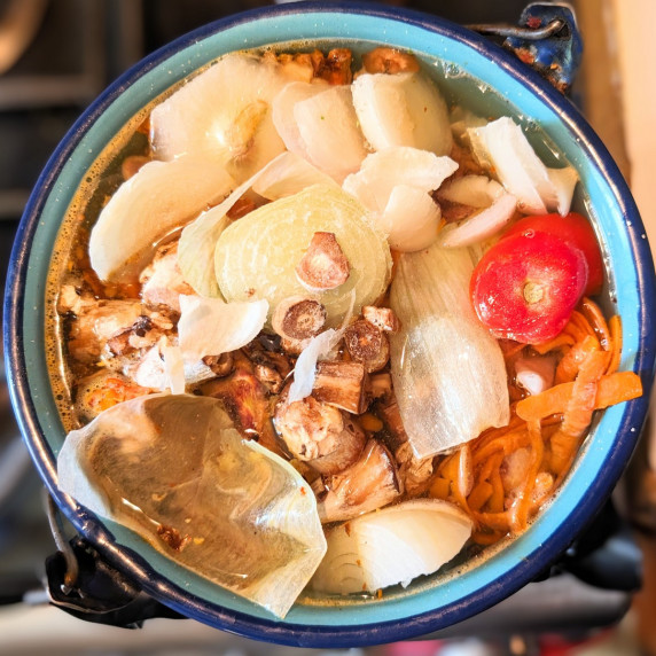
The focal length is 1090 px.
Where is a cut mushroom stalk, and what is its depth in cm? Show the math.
Position in the image: (319, 434)
Edge pixels: (275, 410), (357, 457)
Apparent size = sqrt((357 - 275)^2 + (457 - 410)^2) = 95 px
Real size ≈ 3.6 cm
Distance = focal length * real size / apparent size = 1090 * 3.6 / 95 = 41.3 cm
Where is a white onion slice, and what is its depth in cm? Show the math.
Position in the image: (443, 354)
Edge pixels: (427, 249), (457, 444)
Apparent size = sqrt((457 - 427)^2 + (444 - 249)^2) = 197 px
Real size ≈ 7.7 cm
Distance = focal length * real size / apparent size = 1090 * 7.7 / 197 = 42.6 cm
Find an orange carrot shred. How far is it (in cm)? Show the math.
Position in the image: (564, 392)
Edge pixels: (516, 410), (641, 383)
Apparent size = sqrt((641 - 516)^2 + (410 - 383)^2) = 128 px
Real size ≈ 4.8 cm
Distance = focal length * real size / apparent size = 1090 * 4.8 / 128 = 40.9 cm
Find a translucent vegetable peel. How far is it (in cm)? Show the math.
Position in the image: (197, 493)
Edge pixels: (85, 427), (317, 564)
Apparent size = sqrt((317 - 85)^2 + (564 - 427)^2) = 269 px
Real size ≈ 10.4 cm
Distance = focal length * real size / apparent size = 1090 * 10.4 / 269 = 42.1 cm
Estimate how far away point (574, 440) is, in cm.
42.6
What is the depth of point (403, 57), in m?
0.440
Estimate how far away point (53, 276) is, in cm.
43.3
